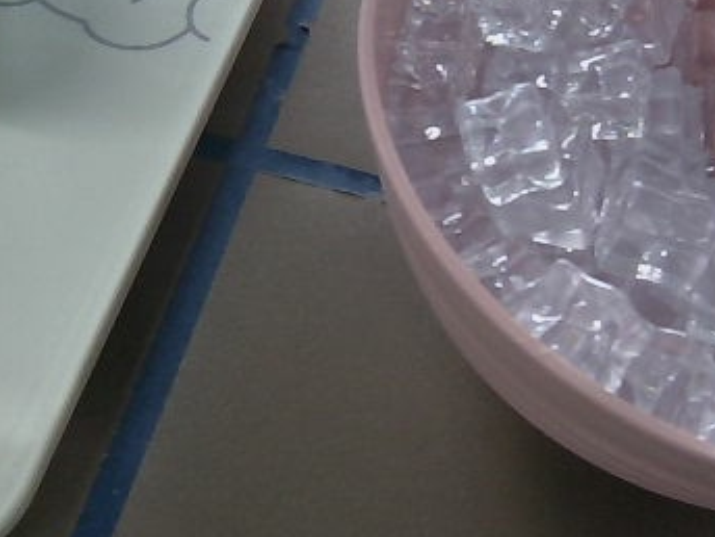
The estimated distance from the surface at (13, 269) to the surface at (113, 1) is 109 millimetres.
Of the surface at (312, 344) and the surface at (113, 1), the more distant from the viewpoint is the surface at (113, 1).
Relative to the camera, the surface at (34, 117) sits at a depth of 312 millimetres.
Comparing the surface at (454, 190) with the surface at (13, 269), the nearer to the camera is the surface at (454, 190).
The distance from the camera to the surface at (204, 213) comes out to 299 millimetres.
